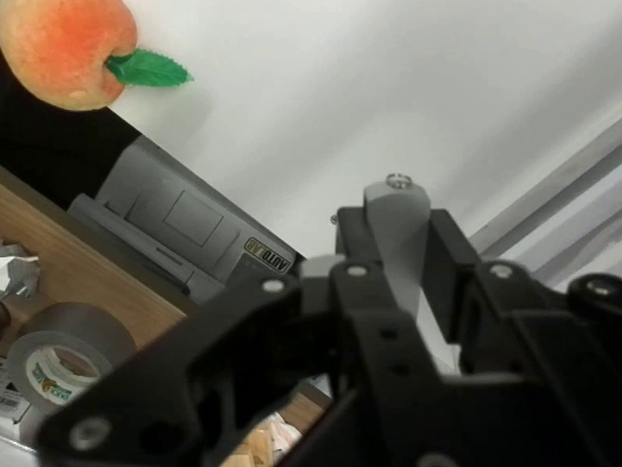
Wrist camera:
does the surface at (366, 119) sit closer to the lens than the surface at (174, 416) does
Answer: no
Is the surface at (67, 79) farther from the camera than the surface at (77, 229)?
Answer: no
Can you estimate how far the surface at (366, 119) is from the surface at (77, 229)? Report lengths in centimetres. Number only.
Answer: 31.8
